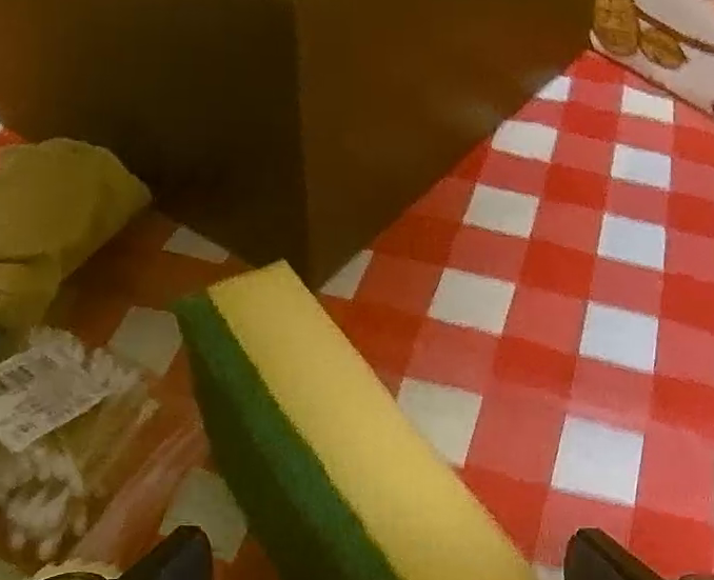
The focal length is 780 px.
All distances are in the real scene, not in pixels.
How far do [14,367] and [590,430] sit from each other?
19.1 cm

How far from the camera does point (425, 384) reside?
0.873 ft

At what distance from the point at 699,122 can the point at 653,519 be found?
0.237 m

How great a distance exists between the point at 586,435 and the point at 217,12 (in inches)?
7.06

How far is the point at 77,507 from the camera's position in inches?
8.76

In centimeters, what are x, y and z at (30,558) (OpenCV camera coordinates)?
(-10.2, 8.1, 21.9)

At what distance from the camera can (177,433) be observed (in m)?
0.253

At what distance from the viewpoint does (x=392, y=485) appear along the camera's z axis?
14.8 centimetres

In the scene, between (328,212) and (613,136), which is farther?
(613,136)

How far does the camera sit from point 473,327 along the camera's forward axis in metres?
0.283

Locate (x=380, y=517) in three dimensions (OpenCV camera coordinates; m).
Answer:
(0.004, 0.043, 0.146)

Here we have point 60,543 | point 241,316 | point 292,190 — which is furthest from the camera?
point 292,190

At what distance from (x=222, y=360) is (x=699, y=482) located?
0.528 feet

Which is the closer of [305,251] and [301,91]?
[301,91]

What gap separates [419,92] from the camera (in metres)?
0.290

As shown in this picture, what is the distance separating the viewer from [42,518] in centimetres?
21.2

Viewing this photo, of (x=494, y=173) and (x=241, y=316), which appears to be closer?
(x=241, y=316)

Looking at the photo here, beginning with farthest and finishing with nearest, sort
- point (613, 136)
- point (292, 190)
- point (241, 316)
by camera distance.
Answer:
point (613, 136), point (292, 190), point (241, 316)

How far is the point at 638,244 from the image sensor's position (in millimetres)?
314

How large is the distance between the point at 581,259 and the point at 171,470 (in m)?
0.177

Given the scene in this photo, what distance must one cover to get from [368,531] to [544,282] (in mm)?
176

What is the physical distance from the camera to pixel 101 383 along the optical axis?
256mm

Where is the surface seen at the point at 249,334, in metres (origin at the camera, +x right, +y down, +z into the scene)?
(-0.024, 0.010, 0.175)
